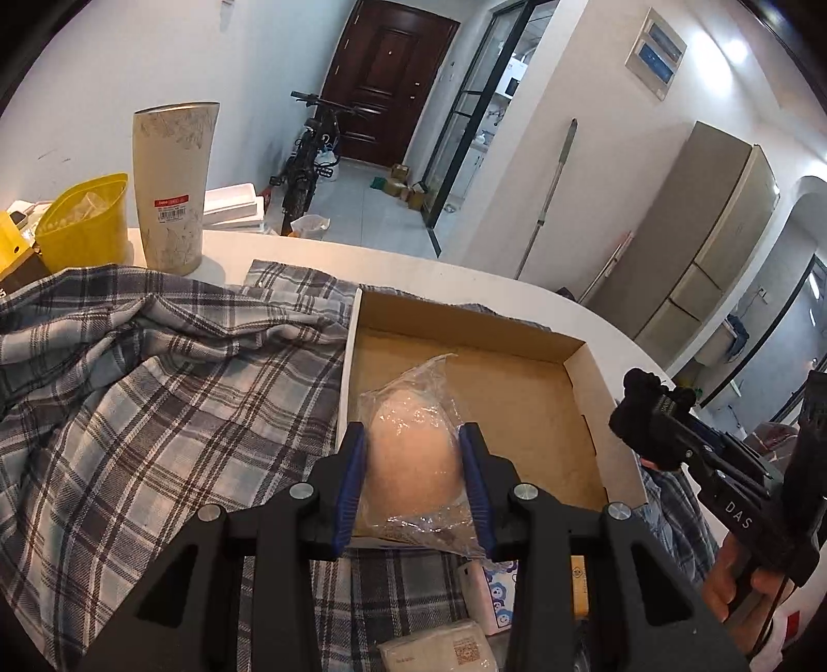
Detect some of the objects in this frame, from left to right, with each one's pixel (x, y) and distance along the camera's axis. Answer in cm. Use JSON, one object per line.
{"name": "white plastic box", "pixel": [233, 202], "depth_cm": 96.0}
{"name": "black bicycle", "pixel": [301, 172], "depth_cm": 147.4}
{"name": "gray cabinet", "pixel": [474, 158], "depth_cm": 221.2}
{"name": "small patterned box", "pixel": [488, 595], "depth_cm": 13.2}
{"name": "open cardboard box", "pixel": [539, 400], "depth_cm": 28.0}

